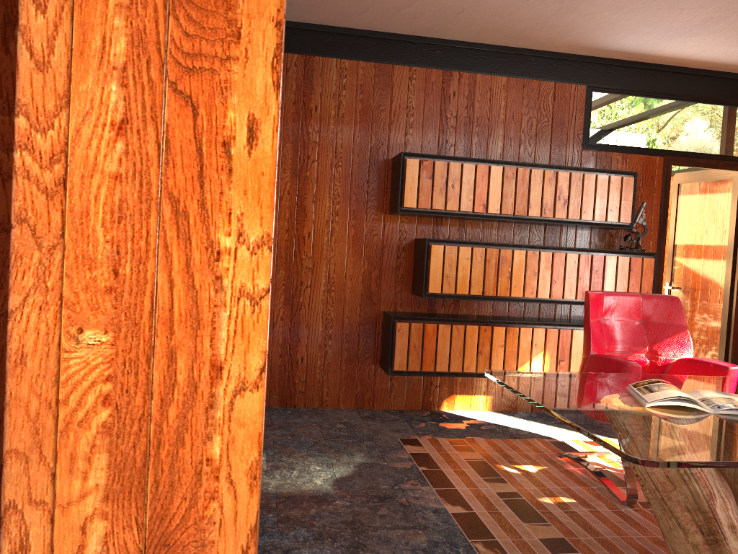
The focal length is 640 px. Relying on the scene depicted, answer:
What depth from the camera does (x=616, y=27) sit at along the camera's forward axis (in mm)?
3985

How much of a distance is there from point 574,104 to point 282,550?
12.0ft

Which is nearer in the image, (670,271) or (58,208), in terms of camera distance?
(58,208)

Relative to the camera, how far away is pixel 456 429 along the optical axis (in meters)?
4.07

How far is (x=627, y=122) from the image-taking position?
4679 millimetres

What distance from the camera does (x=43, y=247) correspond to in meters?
0.84

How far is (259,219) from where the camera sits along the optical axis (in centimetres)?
88

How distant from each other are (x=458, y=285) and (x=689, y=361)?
1.43m

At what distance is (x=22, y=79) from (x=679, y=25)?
406cm

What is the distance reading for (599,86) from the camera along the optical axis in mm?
4607

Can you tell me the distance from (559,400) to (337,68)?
2.92m

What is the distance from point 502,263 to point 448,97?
48.1 inches

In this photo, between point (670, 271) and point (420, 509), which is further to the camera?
point (670, 271)

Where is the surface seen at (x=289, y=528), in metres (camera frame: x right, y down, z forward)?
(-0.31, 0.99, 2.51)

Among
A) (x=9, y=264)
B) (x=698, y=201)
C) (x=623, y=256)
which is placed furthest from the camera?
(x=698, y=201)

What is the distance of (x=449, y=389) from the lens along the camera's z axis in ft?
14.9

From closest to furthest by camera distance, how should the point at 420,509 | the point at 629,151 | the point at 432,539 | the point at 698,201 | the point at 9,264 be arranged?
the point at 9,264 → the point at 432,539 → the point at 420,509 → the point at 629,151 → the point at 698,201

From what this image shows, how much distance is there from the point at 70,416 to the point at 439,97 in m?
3.94

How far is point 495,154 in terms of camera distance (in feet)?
14.8

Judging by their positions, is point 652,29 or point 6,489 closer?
point 6,489

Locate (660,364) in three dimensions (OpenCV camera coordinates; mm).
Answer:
(1586, 476, 3478)

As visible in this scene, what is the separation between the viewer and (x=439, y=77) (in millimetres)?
4413

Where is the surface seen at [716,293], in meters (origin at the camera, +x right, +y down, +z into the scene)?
(2.75, 0.13, 5.06)
